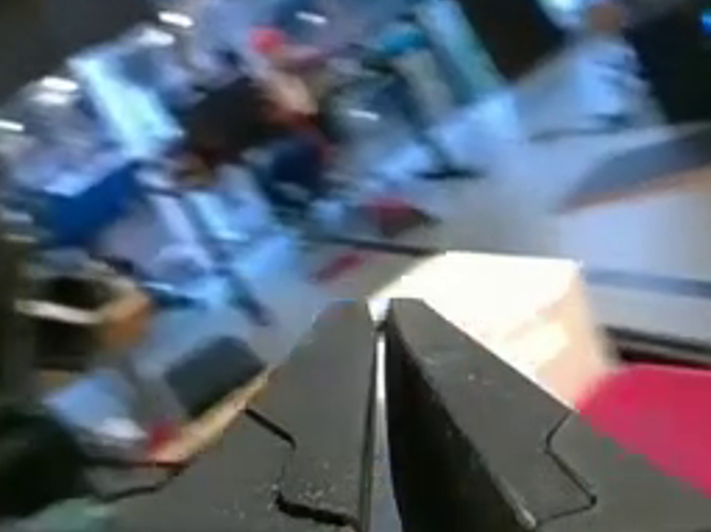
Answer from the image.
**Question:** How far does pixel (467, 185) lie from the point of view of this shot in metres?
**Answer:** 3.89 m

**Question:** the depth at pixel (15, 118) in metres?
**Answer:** 3.68 m

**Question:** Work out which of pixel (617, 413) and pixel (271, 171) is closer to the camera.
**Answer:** pixel (617, 413)

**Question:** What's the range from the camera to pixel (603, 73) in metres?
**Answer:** 4.16 m

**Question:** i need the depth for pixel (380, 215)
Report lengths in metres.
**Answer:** 4.05 m

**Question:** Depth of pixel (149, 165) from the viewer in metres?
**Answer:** 3.85 m

